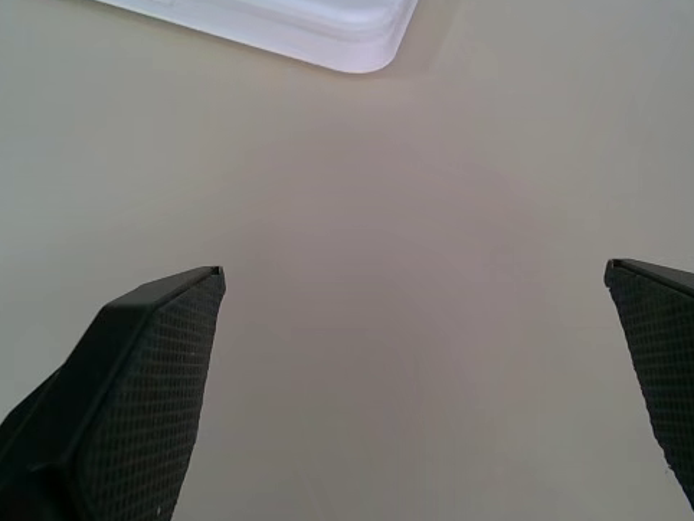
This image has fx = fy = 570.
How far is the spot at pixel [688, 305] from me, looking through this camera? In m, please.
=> It's about 0.075 m away.
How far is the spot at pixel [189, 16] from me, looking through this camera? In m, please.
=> It's about 0.205 m away.
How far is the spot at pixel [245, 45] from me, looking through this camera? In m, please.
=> It's about 0.227 m away.
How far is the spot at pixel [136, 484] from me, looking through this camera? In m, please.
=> It's about 0.068 m away.
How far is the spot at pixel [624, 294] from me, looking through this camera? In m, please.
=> It's about 0.094 m away.
